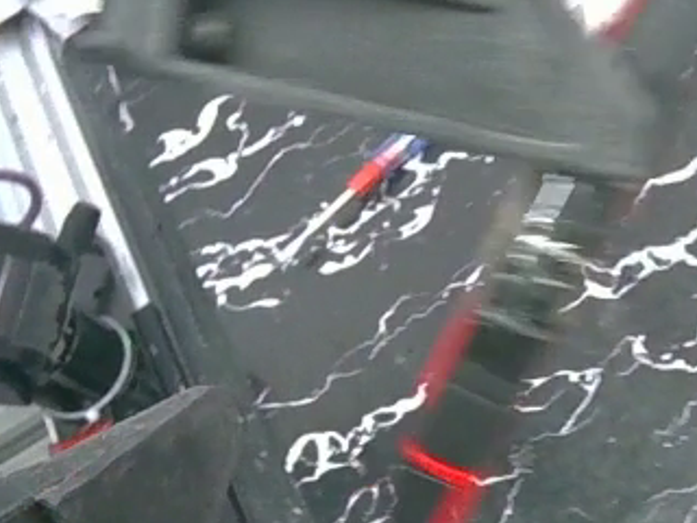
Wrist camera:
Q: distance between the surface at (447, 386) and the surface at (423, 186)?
Roughly 425 mm.
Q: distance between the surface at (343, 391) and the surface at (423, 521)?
Roughly 367 mm.
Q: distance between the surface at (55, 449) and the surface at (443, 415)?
Roughly 476 mm.
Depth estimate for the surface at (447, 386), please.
Roughly 174 mm.
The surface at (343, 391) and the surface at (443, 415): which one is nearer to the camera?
The surface at (443, 415).
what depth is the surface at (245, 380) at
Roughly 582 mm.
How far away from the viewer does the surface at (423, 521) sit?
Roughly 187 mm.
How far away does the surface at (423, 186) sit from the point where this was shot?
Roughly 592 mm.
